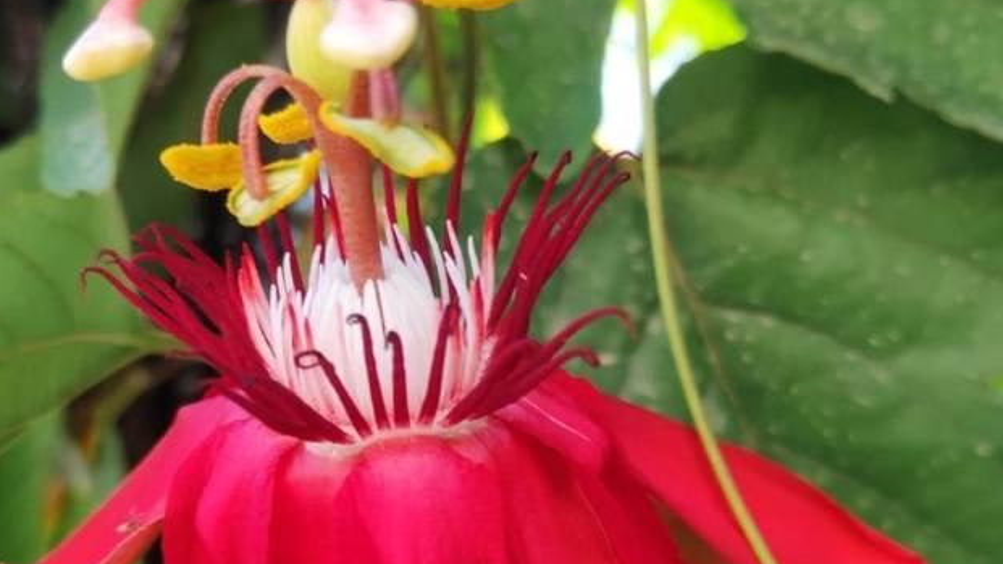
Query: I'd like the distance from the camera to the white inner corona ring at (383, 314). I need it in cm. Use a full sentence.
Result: From the lens, the white inner corona ring at (383, 314) is about 19.1 centimetres away.
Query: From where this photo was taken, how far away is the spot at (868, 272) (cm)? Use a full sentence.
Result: Measured from the camera, the spot at (868, 272) is 22.1 centimetres away.
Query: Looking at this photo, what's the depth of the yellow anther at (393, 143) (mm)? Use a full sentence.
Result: The yellow anther at (393, 143) sits 181 millimetres from the camera.
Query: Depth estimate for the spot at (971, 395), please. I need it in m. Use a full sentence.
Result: The spot at (971, 395) lies at roughly 0.217 metres from the camera.
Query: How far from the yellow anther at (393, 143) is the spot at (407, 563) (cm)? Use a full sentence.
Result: The actual distance between the spot at (407, 563) and the yellow anther at (393, 143) is close to 3.2 centimetres.
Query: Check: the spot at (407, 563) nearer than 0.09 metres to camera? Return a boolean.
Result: False
